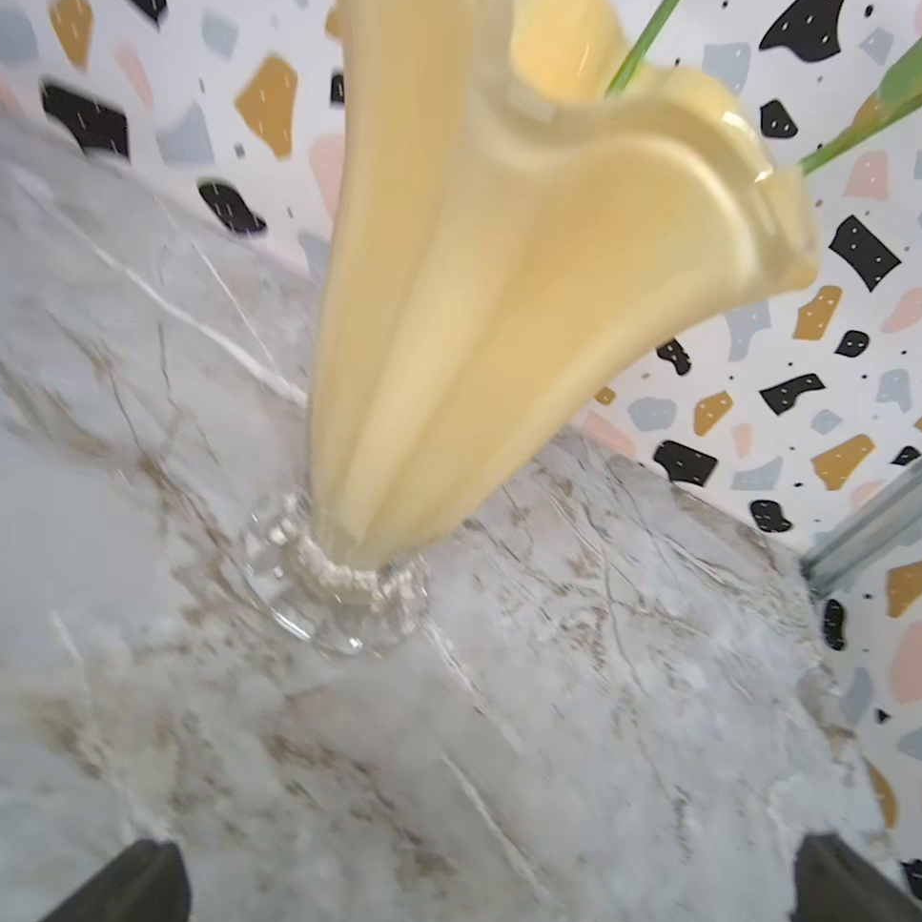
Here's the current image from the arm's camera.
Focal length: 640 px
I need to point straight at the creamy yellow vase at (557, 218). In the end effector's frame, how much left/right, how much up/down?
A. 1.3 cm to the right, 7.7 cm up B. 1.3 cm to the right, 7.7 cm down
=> A
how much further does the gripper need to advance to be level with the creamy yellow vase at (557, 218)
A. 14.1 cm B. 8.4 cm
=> B
